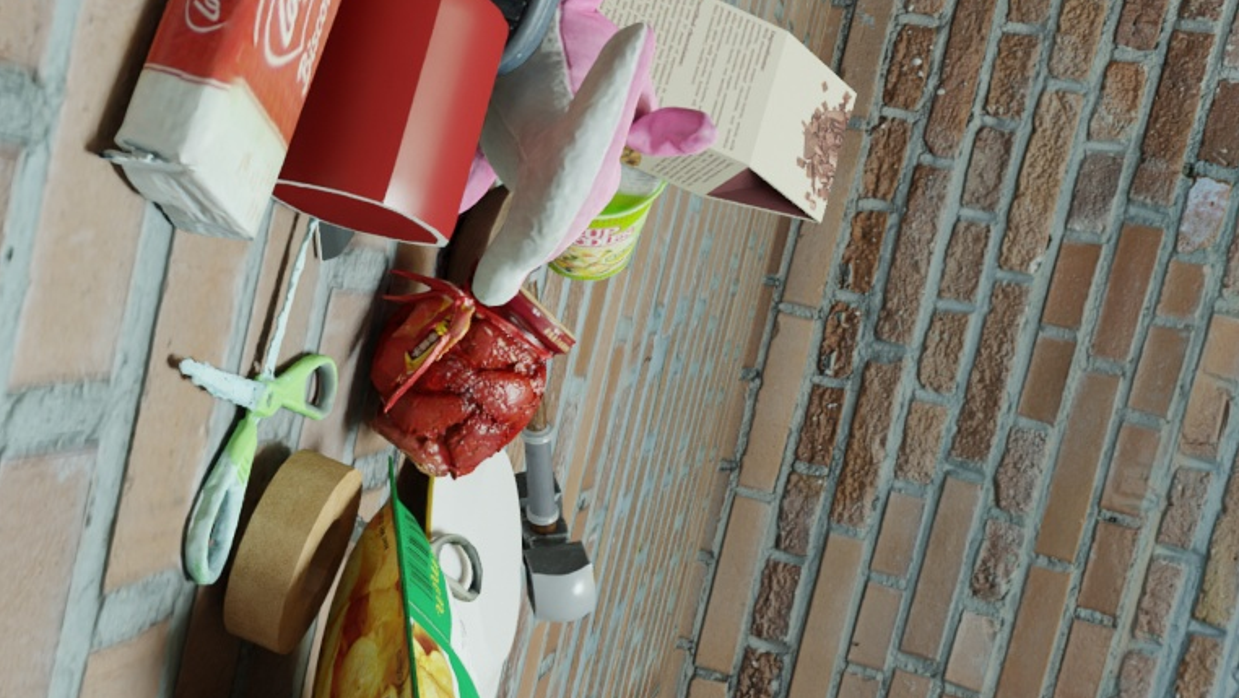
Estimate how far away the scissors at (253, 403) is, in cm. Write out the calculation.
Edges: (312, 219), (197, 584)
True size across the line of sight ≈ 17.0 cm
Size in pixels = √((312 - 197)² + (584 - 219)²) = 383 px
Focal length ≈ 1490 px
Distance = focal length × true size / size in pixels = 1490 × 17.0 / 383 = 66.1 cm
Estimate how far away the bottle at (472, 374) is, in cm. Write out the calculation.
Edges: (437, 277), (437, 476)
True size across the line of sight ≈ 10.6 cm
Size in pixels = 476 - 277 = 199 px
Distance = focal length × true size / size in pixels = 1490 × 10.6 / 199 = 79.4 cm
